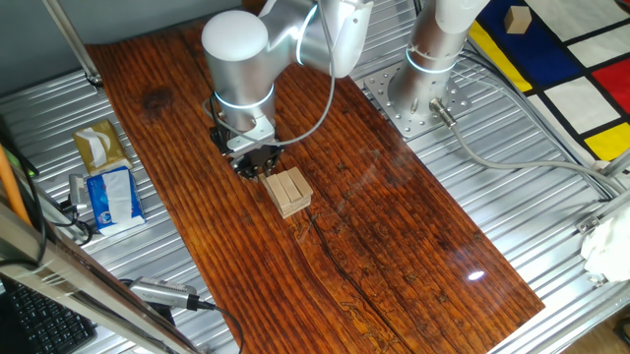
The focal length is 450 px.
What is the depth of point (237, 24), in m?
0.624
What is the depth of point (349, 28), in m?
0.691
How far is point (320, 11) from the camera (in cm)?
69.7
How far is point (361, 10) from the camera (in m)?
0.687
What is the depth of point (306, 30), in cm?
71.3
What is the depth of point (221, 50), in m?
0.637
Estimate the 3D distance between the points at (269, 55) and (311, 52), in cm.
7.3
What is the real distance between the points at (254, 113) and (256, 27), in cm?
17.1
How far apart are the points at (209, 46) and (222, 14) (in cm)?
4.9
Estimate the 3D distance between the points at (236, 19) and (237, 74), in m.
0.082
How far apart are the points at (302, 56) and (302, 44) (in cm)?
2.1
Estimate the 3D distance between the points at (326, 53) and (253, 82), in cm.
12.2
